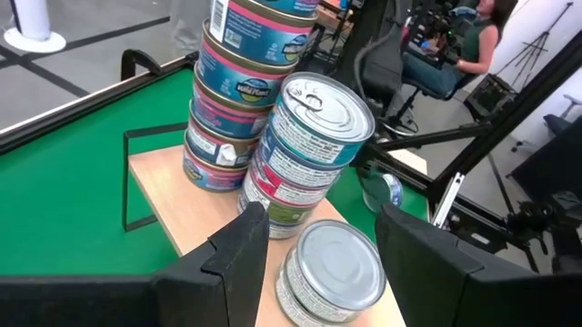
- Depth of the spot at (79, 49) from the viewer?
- 1979 mm.
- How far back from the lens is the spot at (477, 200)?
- 2525 mm.
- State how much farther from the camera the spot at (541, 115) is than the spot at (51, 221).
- 3095 mm.
